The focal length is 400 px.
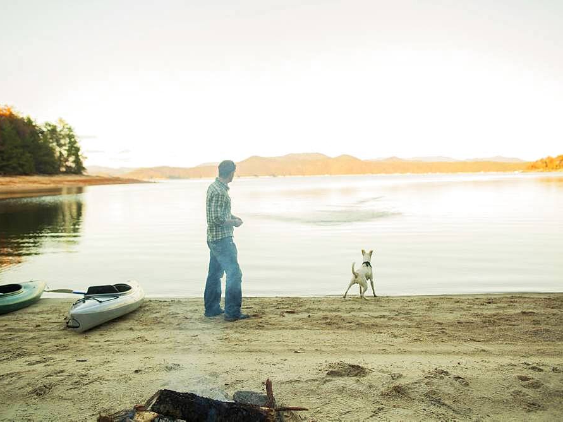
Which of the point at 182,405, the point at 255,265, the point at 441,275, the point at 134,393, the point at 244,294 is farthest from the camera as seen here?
the point at 255,265

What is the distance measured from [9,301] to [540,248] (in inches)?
652

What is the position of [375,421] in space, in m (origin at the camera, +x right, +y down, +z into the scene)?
(0.87, 1.96, 3.75)

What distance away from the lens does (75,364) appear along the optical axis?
16.4 feet

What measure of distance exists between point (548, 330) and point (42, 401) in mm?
6569

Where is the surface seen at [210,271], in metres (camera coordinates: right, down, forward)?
(-1.20, 1.03, 6.82)

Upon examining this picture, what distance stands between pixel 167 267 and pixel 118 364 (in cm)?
816

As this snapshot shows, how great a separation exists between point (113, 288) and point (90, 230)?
1721 centimetres

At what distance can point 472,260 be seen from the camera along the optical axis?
1325 cm

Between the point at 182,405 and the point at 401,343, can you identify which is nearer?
the point at 182,405

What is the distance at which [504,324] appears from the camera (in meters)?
6.18

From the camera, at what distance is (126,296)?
7126 mm

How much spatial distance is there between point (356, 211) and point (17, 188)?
71.2m

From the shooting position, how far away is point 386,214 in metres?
29.4

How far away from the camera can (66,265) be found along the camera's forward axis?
13642 mm

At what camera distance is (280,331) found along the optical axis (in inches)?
238

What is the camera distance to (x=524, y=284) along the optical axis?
10.1 meters

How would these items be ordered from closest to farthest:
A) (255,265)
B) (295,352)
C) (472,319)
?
(295,352) < (472,319) < (255,265)

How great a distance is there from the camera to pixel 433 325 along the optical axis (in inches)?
245

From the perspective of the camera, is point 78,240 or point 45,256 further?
point 78,240

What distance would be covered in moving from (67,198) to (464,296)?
2148 inches

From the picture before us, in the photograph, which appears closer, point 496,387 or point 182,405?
point 182,405

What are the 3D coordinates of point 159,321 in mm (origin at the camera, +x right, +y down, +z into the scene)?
(-2041, 1857, 6688)
